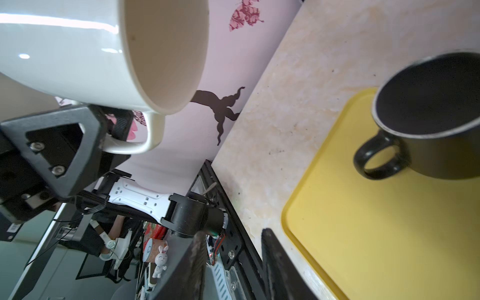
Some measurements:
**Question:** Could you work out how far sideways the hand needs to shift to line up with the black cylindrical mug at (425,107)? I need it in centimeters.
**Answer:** right by 16.7

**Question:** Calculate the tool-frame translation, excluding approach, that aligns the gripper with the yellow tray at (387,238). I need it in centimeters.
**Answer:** right by 18.3 and down by 9.4

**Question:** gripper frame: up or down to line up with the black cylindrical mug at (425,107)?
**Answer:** up

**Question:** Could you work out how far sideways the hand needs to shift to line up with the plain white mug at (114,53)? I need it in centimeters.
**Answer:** left by 4.6

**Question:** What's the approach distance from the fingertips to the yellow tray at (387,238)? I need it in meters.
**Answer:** 0.065

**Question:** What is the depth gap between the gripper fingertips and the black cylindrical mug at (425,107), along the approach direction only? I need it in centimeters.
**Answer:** 7.7

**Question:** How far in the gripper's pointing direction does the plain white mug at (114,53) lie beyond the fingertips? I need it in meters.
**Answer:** 0.013

